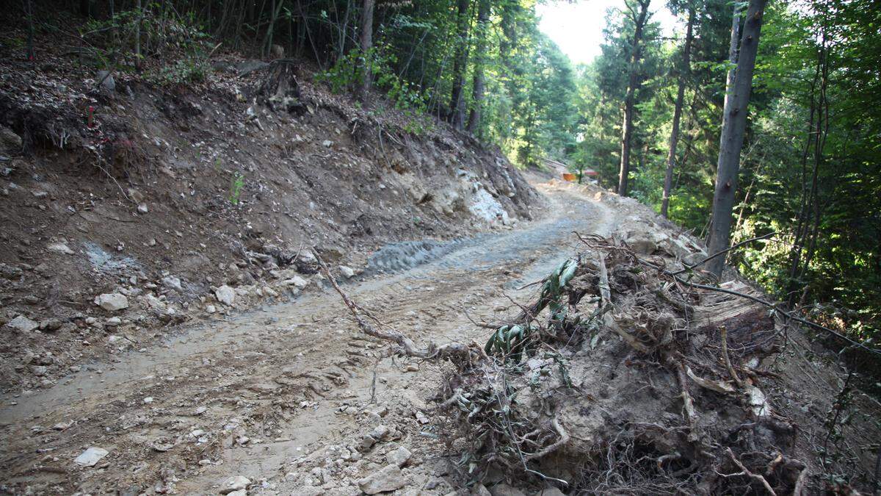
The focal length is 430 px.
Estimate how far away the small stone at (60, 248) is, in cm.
453.5
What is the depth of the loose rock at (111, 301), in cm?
446.1
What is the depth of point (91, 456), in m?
2.740
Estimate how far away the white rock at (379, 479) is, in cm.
255.7
